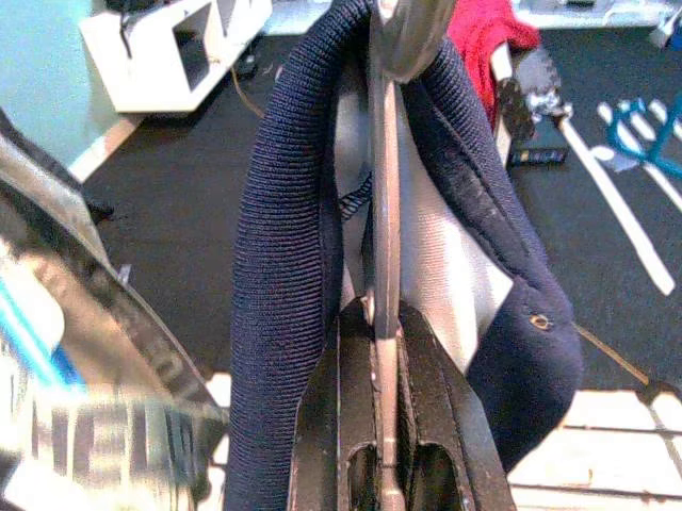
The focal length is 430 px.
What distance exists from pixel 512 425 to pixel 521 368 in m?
0.019

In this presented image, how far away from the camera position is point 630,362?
3.163ft

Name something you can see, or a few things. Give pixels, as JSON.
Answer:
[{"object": "thin silver hanger", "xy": [386, 161]}]

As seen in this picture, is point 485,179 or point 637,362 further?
point 637,362

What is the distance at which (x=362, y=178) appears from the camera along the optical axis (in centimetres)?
10.2

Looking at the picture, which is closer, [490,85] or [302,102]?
[302,102]

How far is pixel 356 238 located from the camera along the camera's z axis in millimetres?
106

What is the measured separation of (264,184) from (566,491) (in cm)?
95.4

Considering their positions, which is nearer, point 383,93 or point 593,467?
point 383,93

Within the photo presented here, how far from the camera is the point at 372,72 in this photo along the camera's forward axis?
78 mm

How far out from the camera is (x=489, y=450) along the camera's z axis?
0.211 ft

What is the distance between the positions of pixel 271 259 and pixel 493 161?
0.202ft

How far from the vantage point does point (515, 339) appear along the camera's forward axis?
0.113 metres

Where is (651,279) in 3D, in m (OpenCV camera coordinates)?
(0.826, 0.073, 1.135)

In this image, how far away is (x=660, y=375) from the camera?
0.943 m

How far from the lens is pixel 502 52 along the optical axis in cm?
109.6

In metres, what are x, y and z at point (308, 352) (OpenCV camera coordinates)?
(-0.007, 0.023, 0.098)

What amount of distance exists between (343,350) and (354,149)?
45mm
